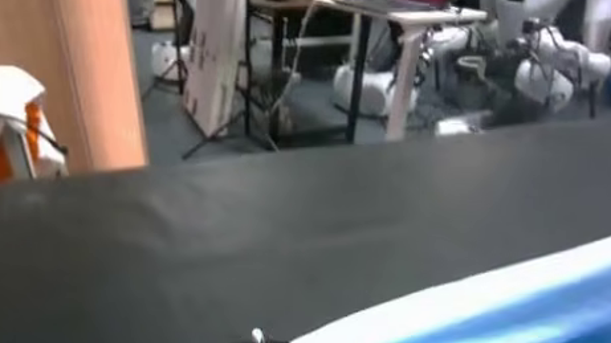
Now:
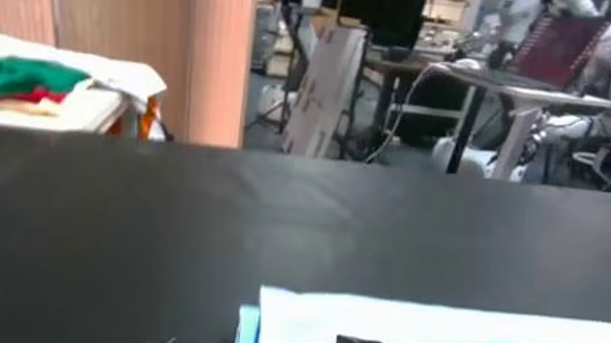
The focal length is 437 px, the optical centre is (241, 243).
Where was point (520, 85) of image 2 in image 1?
[402, 9]
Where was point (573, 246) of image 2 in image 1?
[485, 207]
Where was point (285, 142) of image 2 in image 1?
[188, 102]
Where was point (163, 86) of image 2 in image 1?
[40, 88]
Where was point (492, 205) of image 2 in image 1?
[404, 175]
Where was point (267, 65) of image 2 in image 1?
[150, 20]
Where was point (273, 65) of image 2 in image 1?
[157, 19]
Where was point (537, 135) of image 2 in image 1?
[426, 54]
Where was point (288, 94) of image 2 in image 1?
[180, 50]
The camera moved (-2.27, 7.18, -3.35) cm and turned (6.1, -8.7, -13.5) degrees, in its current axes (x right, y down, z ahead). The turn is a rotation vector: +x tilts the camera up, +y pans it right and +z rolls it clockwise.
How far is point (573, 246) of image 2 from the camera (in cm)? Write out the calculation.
Match in image 1: (485, 207)
Lens distortion: small
Corrected for the turn = (485, 207) rotated by (-6.1, 8.7, 13.5) degrees = (578, 325)
Parallax in y = 325 - 246 = 79 px
Pixels from centre = 325 - 243 = 82 px
Depth = (focal length * move down - pixels from centre * move ahead) / parallax = (437 * 7.18 - 82 * (-3.35)) / 79 = (3137.66 - (-274.7)) / 79 = 3412.36 / 79 = 43.2 cm
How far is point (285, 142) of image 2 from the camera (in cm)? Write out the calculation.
Match in image 1: (188, 102)
Lens distortion: small
Corrected for the turn = (188, 102) rotated by (-6.1, 8.7, 13.5) degrees = (283, 151)
Parallax in y = 151 - 142 = 9 px, too small to triangulate
Depth by eye ≈ 319.8 cm
